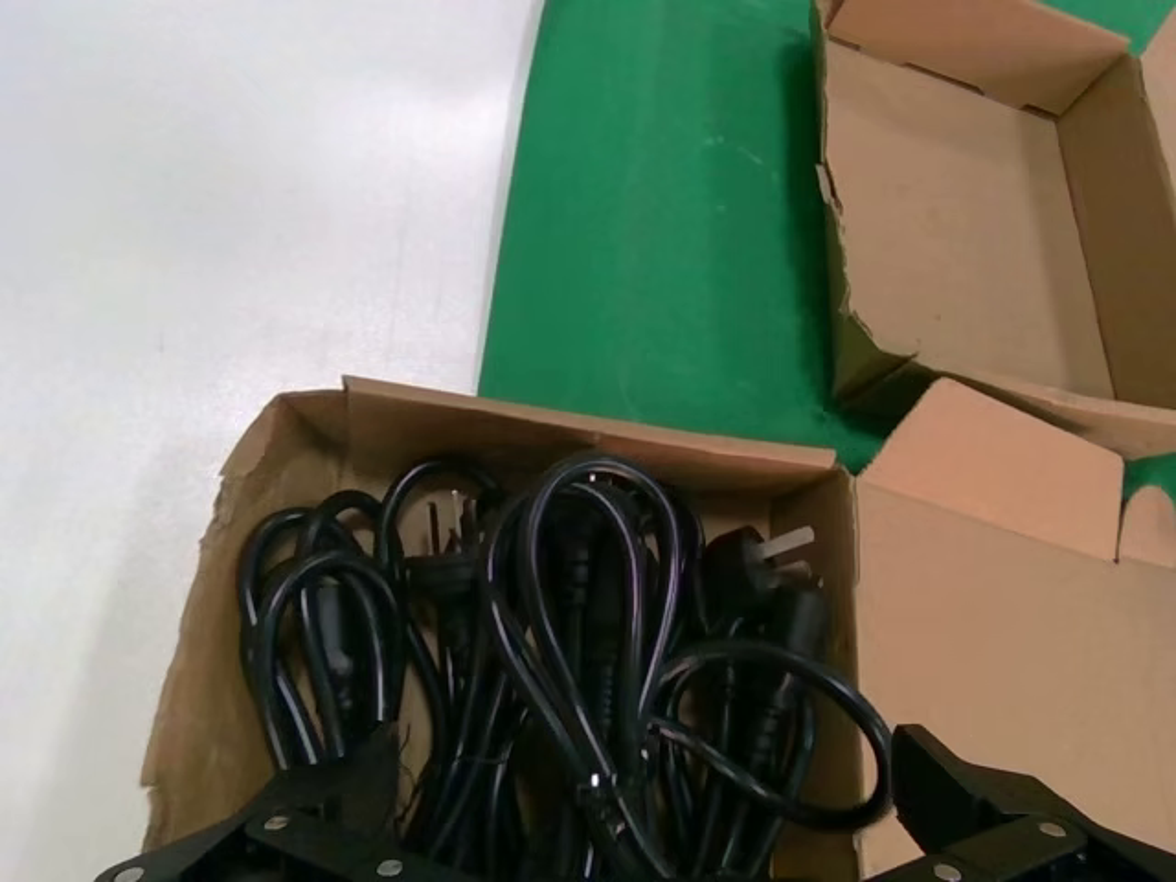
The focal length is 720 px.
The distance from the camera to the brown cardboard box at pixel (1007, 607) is 295 millimetres.
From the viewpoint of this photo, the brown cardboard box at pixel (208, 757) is 211 millimetres away.
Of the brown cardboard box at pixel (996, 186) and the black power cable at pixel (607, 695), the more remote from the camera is the brown cardboard box.
